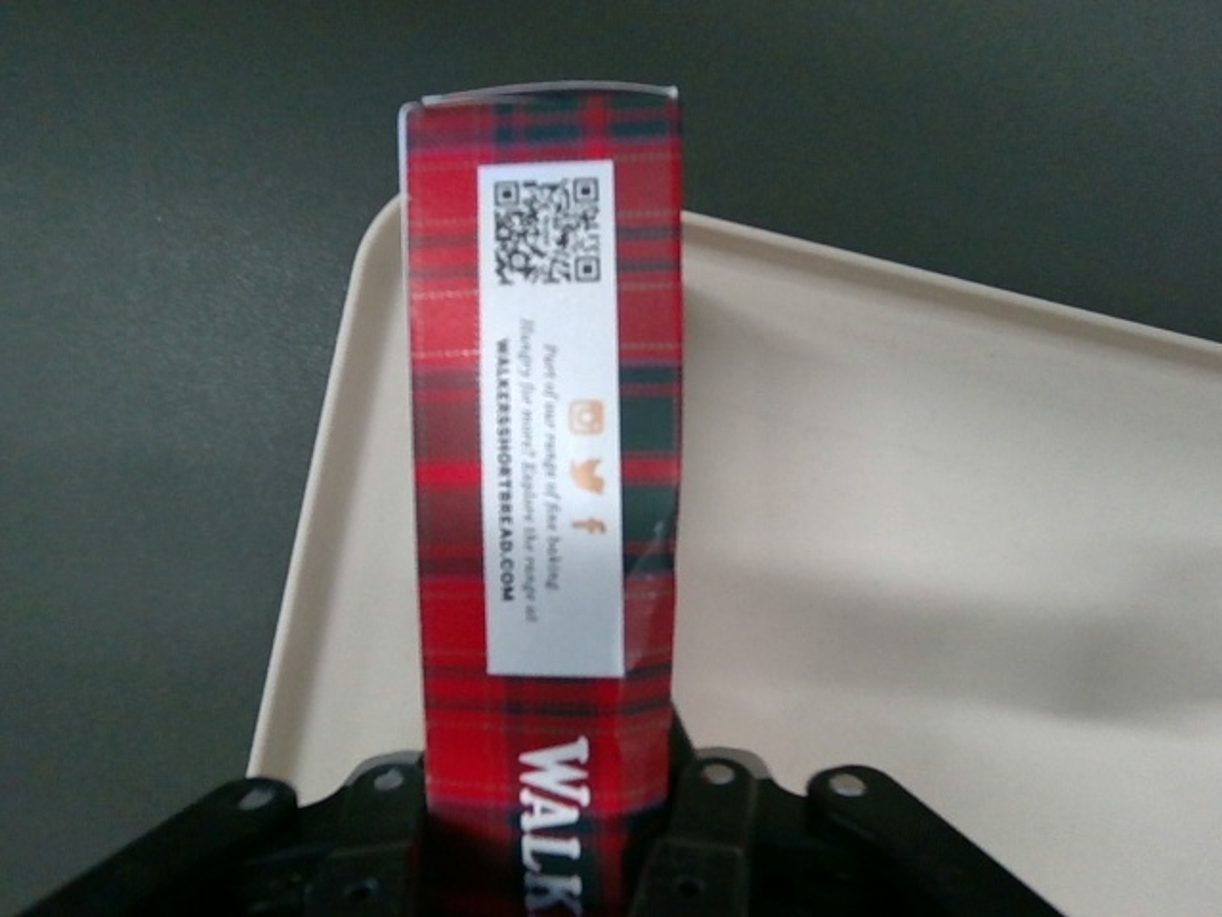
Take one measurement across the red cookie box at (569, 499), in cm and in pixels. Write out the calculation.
Actual span ≈ 3.6 cm
Edges: (417, 499), (676, 499)
Span in the image = 676 - 417 = 259 px
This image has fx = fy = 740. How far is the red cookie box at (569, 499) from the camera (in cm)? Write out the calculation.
Depth = focal length × actual span / span in the image = 740 × 3.6 / 259 = 10.3 cm
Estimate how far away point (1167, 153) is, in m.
0.227
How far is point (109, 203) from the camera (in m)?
0.203
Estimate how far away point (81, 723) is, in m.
0.202
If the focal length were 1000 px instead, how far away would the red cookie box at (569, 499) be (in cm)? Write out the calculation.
Depth = focal length × actual span / span in the image = 1000 × 3.6 / 259 = 13.9 cm
